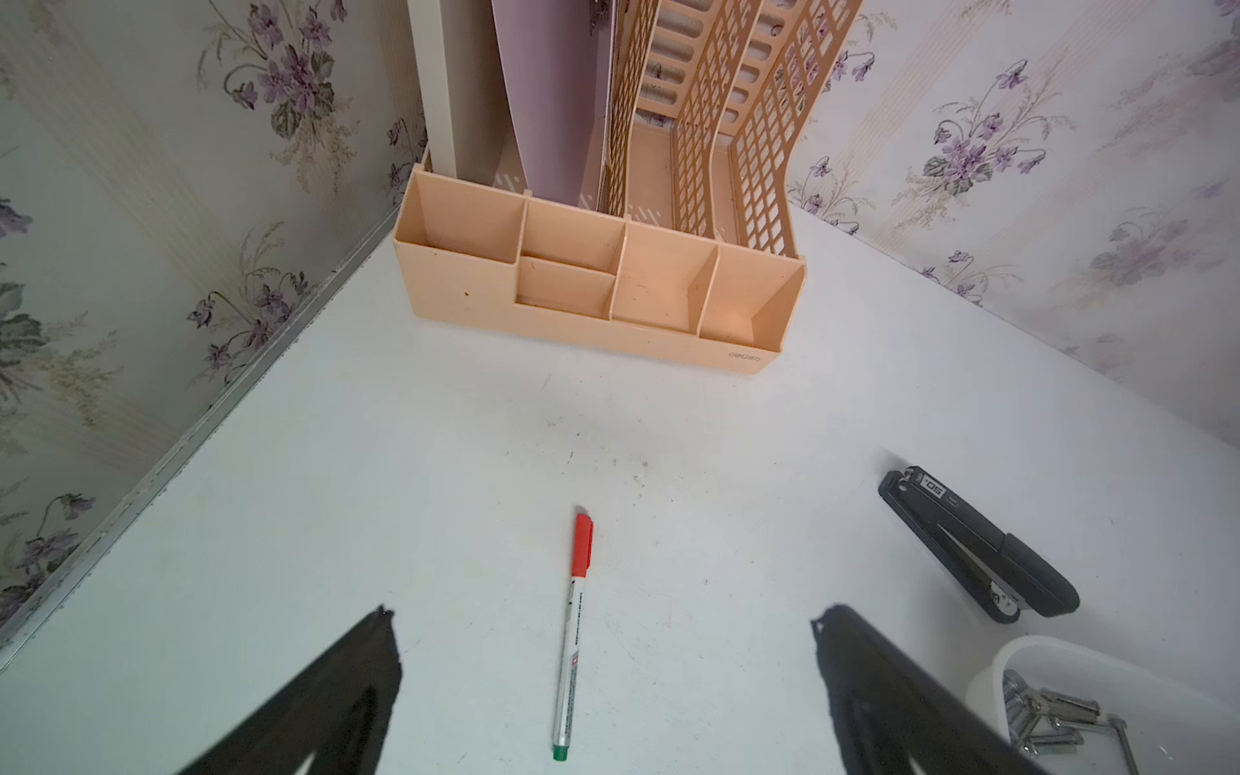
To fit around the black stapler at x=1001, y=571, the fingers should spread 2.2 inches.
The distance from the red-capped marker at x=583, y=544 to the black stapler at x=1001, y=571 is 14.3 inches.
